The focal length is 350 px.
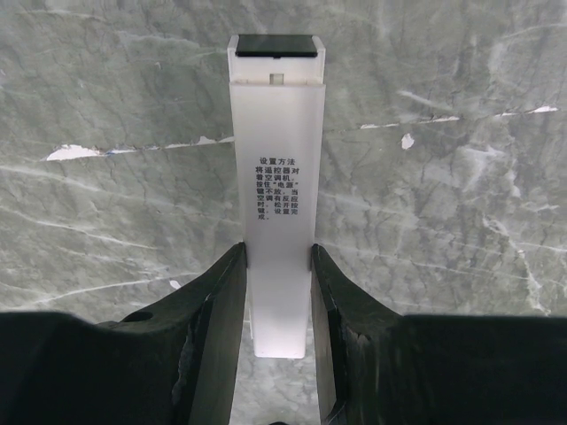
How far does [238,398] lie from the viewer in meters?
0.29

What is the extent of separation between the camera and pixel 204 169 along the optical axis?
15.1cm

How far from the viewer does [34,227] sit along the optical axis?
0.542 ft

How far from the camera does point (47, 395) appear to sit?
3.1 cm

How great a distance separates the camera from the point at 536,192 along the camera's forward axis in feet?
0.55

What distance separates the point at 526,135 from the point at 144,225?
0.18m

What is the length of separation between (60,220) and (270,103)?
12.3 cm

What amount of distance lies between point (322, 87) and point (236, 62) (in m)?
0.03

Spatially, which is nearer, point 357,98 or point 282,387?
point 357,98

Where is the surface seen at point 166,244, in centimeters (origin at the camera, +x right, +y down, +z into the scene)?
(-6.2, 1.7, 17.6)

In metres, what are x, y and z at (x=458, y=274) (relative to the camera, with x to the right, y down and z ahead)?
(0.098, 0.037, 0.203)

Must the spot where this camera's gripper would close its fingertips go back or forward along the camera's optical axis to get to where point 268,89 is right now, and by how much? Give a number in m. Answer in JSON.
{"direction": "back", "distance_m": 0.045}

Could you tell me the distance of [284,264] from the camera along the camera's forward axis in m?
0.15

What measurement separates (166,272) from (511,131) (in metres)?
0.18

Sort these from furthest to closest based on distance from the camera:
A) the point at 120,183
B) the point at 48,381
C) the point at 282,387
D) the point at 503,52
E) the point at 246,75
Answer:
the point at 282,387
the point at 120,183
the point at 503,52
the point at 246,75
the point at 48,381

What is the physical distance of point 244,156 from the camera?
118 millimetres

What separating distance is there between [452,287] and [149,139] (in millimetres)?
186

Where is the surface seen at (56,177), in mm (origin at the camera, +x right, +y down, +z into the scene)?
(-101, -14, 149)

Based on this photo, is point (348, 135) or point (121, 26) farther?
point (348, 135)

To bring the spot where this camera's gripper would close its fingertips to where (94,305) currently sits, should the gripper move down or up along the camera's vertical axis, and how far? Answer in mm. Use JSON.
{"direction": "down", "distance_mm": 37}

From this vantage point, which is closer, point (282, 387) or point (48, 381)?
point (48, 381)

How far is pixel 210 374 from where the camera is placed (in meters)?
0.07

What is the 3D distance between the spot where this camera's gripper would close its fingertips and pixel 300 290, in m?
0.03

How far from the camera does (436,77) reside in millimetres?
131

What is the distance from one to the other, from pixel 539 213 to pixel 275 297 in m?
0.14

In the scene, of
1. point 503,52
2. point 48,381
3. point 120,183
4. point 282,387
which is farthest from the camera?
point 282,387

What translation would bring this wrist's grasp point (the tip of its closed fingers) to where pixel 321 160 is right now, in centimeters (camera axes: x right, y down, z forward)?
(1.9, -4.0, 0.2)
